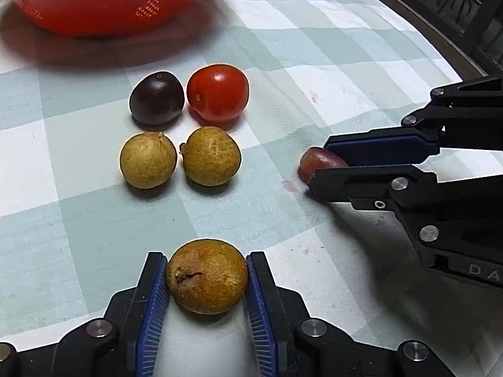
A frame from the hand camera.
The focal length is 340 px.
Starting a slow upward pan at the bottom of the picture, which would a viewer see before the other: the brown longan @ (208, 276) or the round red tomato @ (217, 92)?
the brown longan

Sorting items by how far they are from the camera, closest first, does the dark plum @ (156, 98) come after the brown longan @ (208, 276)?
yes

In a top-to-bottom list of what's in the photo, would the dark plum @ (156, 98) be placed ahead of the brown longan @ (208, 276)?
yes

